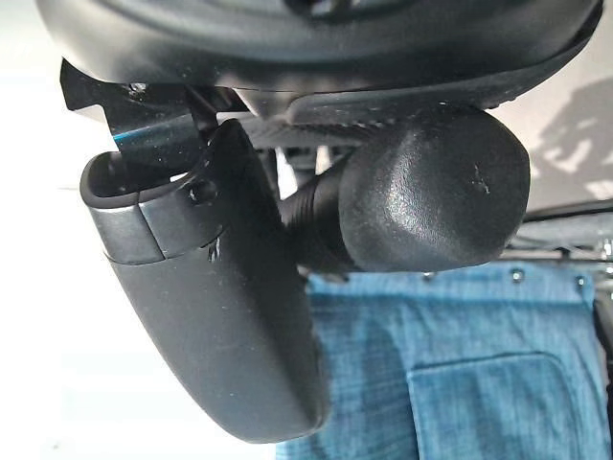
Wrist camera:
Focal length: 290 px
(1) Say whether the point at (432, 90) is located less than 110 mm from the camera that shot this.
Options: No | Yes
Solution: Yes
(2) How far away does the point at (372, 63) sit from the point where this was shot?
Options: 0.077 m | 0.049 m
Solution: 0.049 m
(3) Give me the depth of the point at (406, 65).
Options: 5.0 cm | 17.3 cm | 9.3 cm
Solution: 5.0 cm
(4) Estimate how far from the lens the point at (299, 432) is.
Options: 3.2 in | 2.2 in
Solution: 3.2 in
